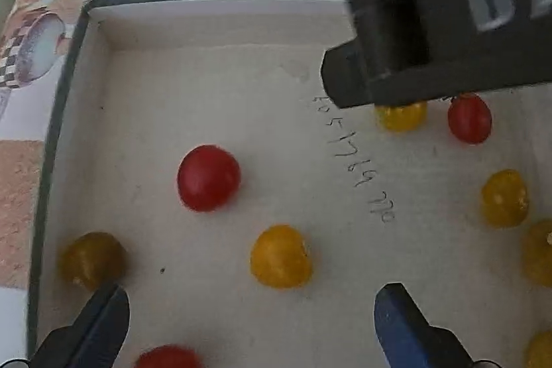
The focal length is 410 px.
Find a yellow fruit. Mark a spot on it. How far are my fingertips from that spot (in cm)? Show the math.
Where the fingertips would meet: at (250, 287), depth ~ 13.1 cm
Yellow fruit: at (281, 264), depth ~ 13.2 cm
Forward = object depth - fingertip depth = 13.2 - 13.1 = 0.1 cm
Right of the fingertips ~ 1.0 cm
Down from the fingertips ~ -0.7 cm
Distance = sqrt(forward**2 + right**2 + down**2) = sqrt(0.1**2 + 1.0**2 + (-0.7)**2) = 1.2 cm
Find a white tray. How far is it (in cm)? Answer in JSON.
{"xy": [175, 75], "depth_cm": 17.6}
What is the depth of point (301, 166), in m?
0.160
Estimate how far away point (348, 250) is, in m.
0.149
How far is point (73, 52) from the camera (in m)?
0.147
